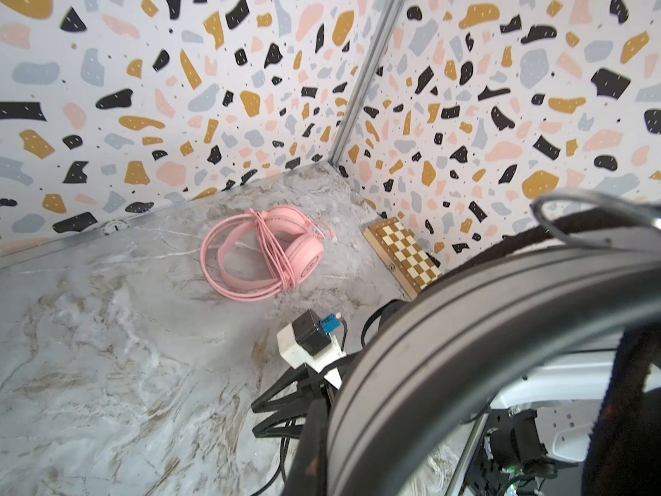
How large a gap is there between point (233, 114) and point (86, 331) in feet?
1.42

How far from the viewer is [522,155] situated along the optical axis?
0.61m

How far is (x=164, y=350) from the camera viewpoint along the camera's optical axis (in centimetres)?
44.0

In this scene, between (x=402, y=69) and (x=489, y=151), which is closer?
(x=489, y=151)

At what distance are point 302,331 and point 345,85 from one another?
669 mm

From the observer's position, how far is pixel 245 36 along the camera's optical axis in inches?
19.46

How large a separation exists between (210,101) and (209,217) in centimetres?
21.3

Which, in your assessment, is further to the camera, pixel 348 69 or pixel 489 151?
pixel 348 69

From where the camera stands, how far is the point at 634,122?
489 millimetres

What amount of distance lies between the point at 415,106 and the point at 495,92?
0.18 metres

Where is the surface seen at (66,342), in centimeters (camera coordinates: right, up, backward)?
(-37.6, -12.6, -40.6)

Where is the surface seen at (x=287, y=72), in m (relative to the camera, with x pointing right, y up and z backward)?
(-0.088, 0.341, -0.603)

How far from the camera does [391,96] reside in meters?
0.75

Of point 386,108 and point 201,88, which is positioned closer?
point 201,88

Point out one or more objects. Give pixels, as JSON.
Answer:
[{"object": "pink headset", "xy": [266, 253]}]

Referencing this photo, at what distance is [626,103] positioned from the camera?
19.22 inches

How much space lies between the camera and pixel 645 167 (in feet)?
1.62

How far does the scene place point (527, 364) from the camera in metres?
0.04
